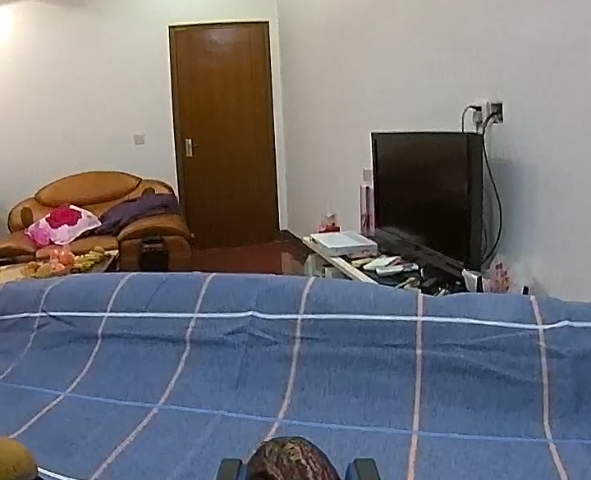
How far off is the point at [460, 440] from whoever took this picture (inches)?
Maybe 10.9 in.
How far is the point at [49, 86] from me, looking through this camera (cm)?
Maybe 384.4 cm.
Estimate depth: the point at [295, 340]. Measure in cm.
36.2 cm.
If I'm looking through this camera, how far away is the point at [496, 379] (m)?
The point at [496, 379] sits about 0.309 m away.
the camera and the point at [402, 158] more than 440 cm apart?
No.
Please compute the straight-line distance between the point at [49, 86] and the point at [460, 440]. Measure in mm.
It's about 4445 mm.
